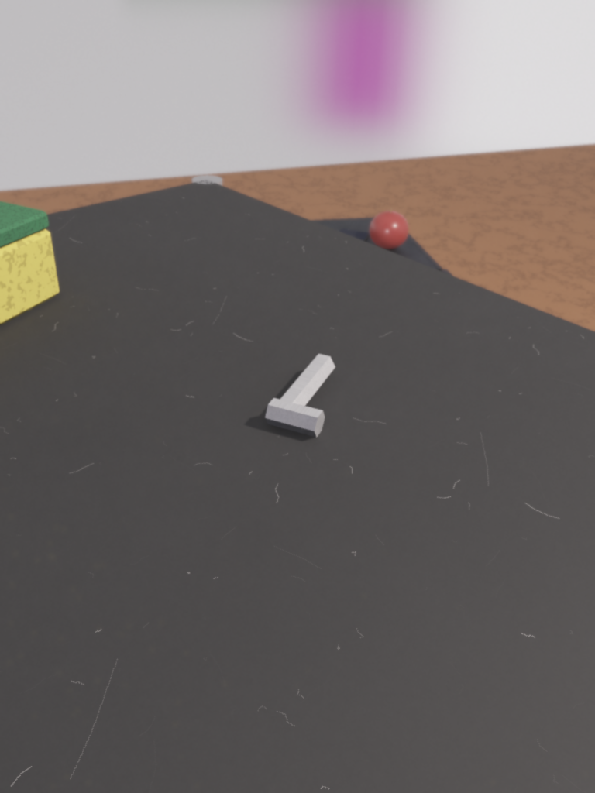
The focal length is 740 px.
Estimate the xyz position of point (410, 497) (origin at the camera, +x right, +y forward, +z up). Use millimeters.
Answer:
(28, 184, -25)

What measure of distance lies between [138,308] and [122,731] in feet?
0.552

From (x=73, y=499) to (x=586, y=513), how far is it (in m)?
0.124

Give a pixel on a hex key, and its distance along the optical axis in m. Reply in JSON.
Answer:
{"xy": [298, 397], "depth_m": 0.210}

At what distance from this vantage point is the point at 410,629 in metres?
0.149

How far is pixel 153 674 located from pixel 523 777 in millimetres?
67

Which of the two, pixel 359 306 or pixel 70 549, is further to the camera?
pixel 359 306

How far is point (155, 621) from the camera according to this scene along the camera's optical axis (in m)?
0.149

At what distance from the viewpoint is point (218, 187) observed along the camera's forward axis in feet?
1.291

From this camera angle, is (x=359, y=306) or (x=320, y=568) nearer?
(x=320, y=568)

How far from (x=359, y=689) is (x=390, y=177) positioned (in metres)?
4.960

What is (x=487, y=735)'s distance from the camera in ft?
0.427

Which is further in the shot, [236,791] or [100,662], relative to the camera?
[100,662]

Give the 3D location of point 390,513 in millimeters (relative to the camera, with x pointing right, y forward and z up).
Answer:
(22, 178, -28)

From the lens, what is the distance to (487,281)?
3.453 m

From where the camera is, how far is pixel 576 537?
0.173m

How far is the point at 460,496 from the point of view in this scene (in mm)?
185

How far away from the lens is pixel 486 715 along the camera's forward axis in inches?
5.25
